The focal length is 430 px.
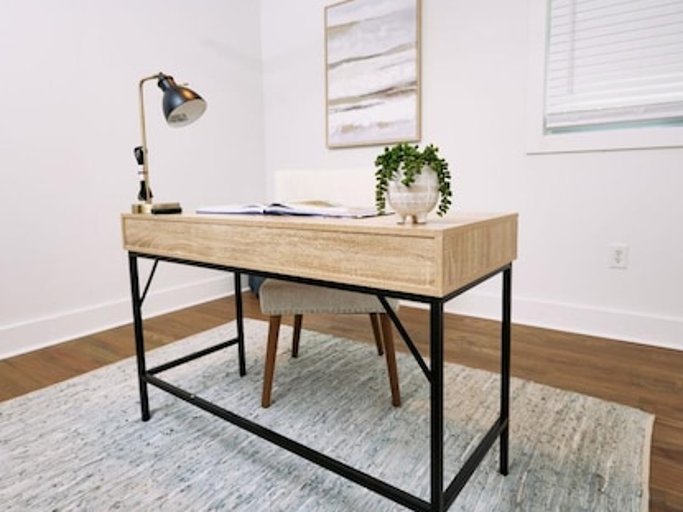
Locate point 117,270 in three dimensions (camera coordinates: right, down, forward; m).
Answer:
(-1.35, 0.08, 2.72)

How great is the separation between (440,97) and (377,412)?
75.1 inches

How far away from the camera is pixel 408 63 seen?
2651 mm

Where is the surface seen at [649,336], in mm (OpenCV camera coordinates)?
(1580, 408, 2109)

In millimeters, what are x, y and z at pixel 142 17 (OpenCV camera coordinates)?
(-1227, -1493, 2674)

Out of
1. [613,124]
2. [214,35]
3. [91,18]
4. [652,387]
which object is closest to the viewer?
[652,387]

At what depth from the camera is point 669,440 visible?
136 centimetres

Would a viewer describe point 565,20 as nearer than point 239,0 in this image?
Yes

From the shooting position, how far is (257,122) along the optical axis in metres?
3.46

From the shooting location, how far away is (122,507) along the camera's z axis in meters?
1.22

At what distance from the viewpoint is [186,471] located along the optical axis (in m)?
1.36

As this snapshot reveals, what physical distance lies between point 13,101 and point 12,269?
850mm

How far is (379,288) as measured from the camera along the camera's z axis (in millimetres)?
887

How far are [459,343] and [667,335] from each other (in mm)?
1024

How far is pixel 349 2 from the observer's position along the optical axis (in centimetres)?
285

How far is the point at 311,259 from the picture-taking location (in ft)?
3.25

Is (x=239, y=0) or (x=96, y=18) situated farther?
(x=239, y=0)

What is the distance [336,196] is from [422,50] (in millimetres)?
1392

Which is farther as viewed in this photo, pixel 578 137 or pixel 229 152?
pixel 229 152

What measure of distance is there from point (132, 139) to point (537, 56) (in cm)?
242

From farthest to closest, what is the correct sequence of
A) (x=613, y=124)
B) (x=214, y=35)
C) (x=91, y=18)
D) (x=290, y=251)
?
(x=214, y=35) → (x=91, y=18) → (x=613, y=124) → (x=290, y=251)

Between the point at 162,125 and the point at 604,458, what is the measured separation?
290 centimetres

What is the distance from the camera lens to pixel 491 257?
1.00 m
